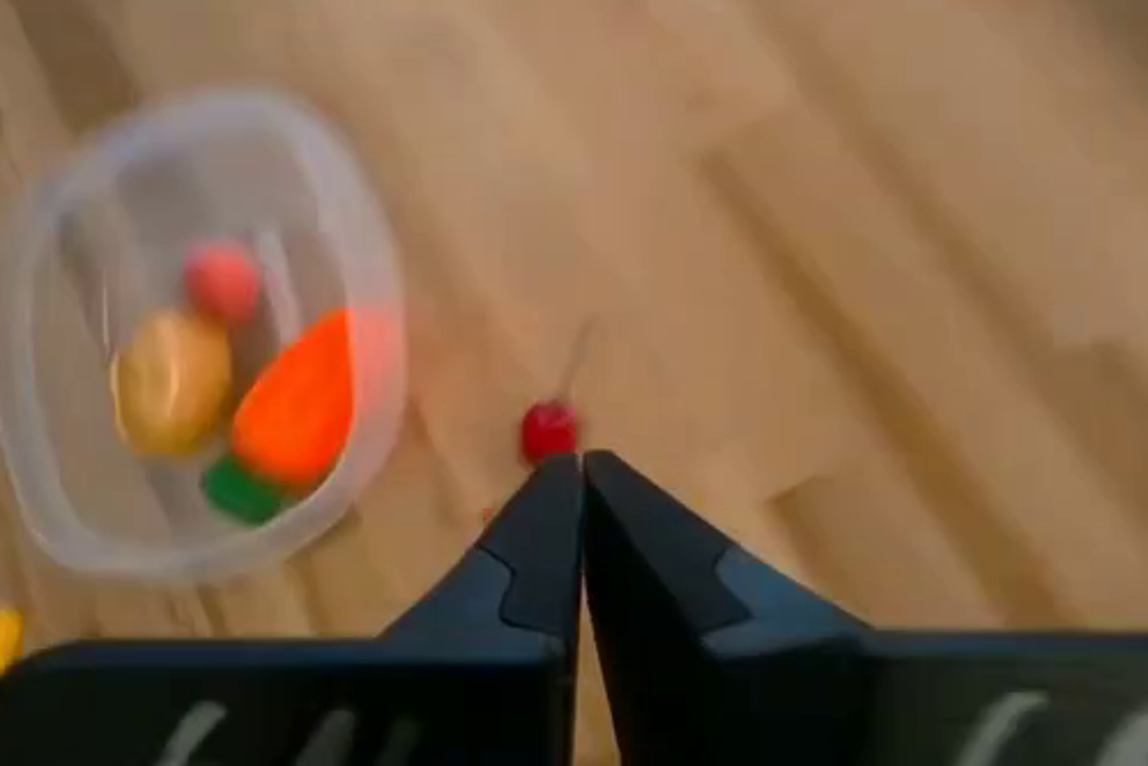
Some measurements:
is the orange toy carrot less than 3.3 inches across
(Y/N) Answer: Y
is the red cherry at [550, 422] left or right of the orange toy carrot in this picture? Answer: right
